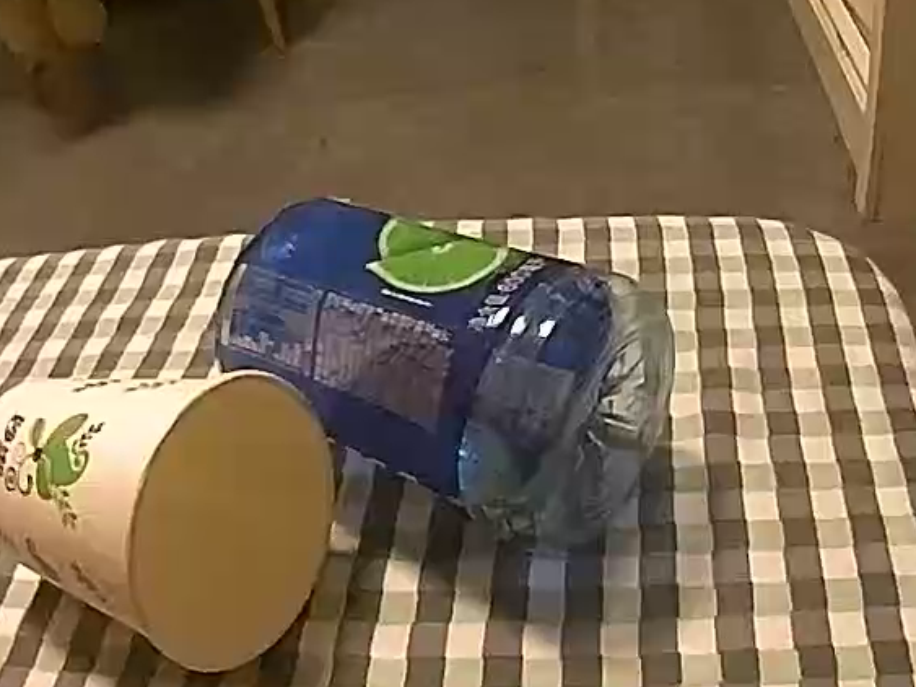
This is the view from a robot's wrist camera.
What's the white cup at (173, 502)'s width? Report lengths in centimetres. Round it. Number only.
6
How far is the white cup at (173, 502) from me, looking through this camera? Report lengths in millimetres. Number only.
209
